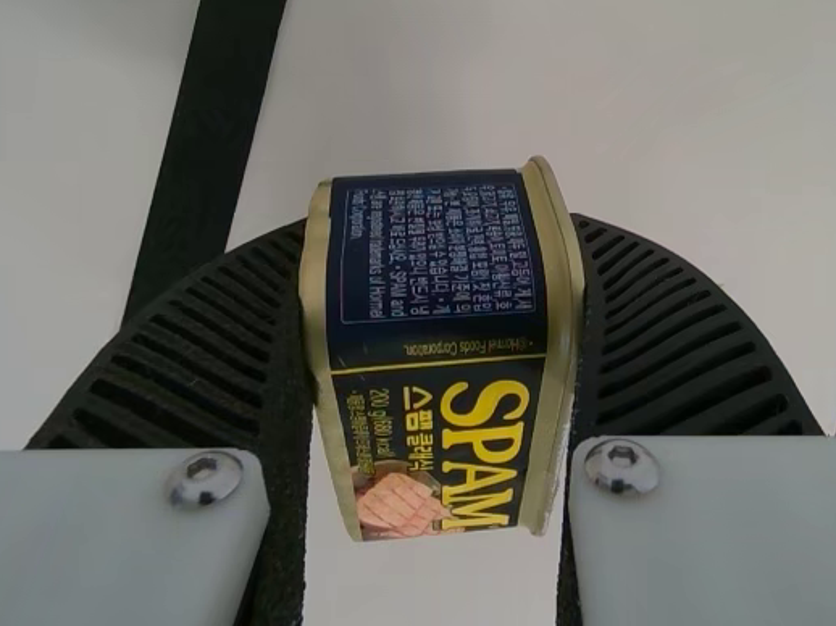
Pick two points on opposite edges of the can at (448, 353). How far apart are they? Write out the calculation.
Real size ≈ 7.2 cm
Opposite edges: (431, 173), (465, 531)
Size in the image = √((465 − 431)² + (531 − 173)²) = 360 px
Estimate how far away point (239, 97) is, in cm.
19.6
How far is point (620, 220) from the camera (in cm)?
24.6
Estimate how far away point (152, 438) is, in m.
0.075
